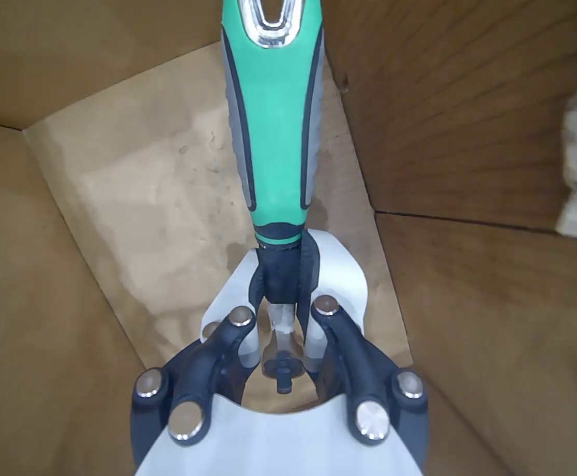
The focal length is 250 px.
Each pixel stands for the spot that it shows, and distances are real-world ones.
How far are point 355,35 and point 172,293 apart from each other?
8.22 inches

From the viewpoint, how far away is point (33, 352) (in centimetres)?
12.6

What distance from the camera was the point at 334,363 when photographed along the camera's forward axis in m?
0.075

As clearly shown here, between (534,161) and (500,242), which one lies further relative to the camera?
(500,242)

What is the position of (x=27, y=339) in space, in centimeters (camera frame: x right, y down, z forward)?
(-14.2, 5.5, 12.6)

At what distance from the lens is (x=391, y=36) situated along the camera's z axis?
0.099 meters

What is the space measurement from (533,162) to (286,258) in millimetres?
91

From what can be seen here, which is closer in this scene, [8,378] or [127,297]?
[8,378]

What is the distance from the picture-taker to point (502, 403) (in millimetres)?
123

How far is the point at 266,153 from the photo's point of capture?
79 mm

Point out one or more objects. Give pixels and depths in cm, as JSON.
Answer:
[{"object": "brown floor", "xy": [163, 198], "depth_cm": 18.3}]

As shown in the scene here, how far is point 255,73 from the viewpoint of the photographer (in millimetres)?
66

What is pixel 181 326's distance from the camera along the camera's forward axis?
0.664 ft

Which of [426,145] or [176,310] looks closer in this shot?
[426,145]

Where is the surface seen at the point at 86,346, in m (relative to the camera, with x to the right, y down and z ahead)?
(-0.132, 0.072, 0.157)

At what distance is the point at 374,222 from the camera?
0.647 feet

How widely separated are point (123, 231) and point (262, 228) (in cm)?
14.2

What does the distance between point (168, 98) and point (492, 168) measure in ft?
0.632
